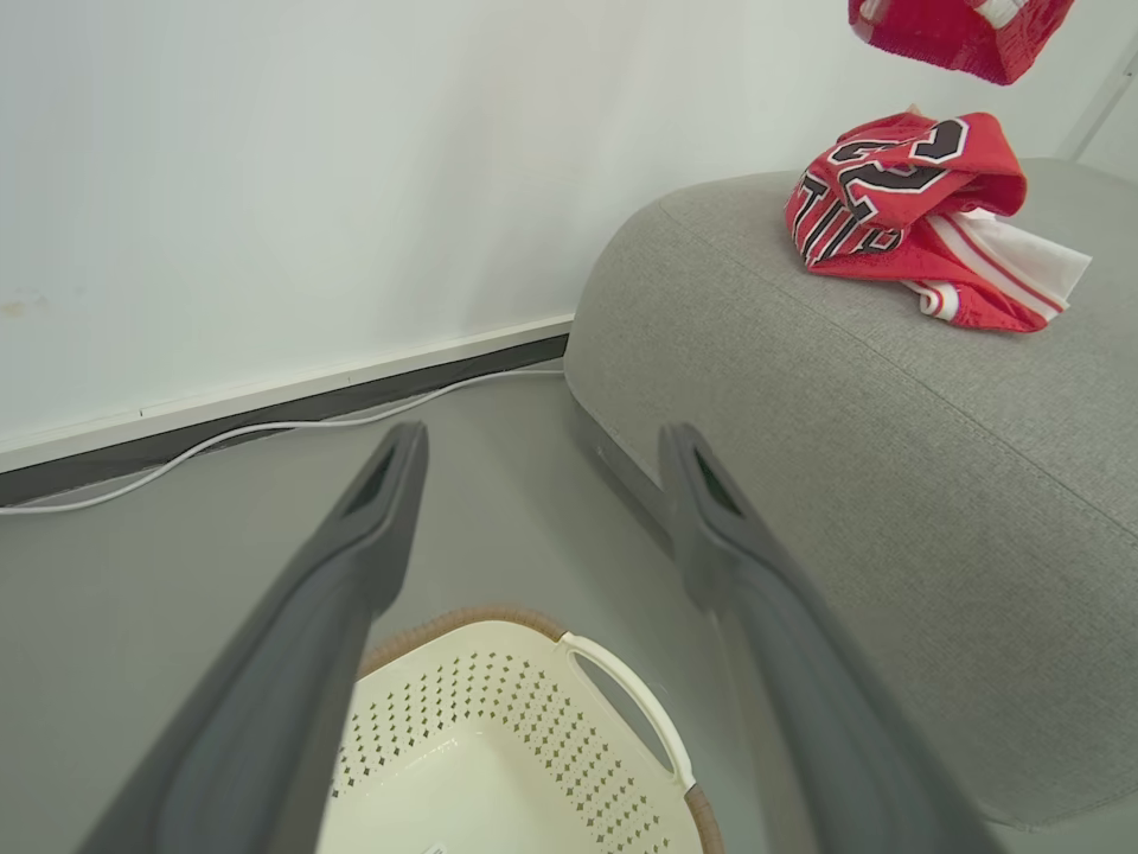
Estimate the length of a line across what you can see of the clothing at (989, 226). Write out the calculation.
True size: about 17.0 cm
Edges: (814, 161), (1087, 263)
Apparent size = sqrt((1087 - 814)^2 + (263 - 161)^2) = 291 px
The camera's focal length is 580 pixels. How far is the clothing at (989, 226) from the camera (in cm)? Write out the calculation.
Distance = focal length * true size / apparent size = 580 * 17.0 / 291 = 33.9 cm
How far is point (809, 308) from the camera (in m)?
0.389
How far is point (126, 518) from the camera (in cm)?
48.0
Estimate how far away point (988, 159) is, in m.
0.323
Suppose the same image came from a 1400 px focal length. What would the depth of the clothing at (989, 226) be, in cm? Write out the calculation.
Distance = focal length * true size / apparent size = 1400 * 17.0 / 291 = 81.8 cm
